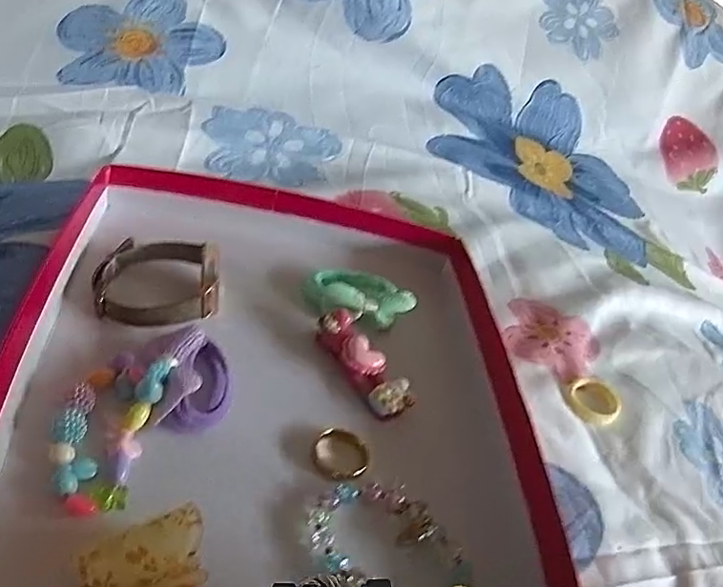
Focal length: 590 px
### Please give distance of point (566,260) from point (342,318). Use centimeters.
28.5 centimeters

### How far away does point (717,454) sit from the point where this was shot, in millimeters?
371 millimeters

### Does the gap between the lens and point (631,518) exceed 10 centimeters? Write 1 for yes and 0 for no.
1

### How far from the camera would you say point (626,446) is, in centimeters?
33.7 centimeters

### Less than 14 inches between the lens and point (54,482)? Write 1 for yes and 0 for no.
1

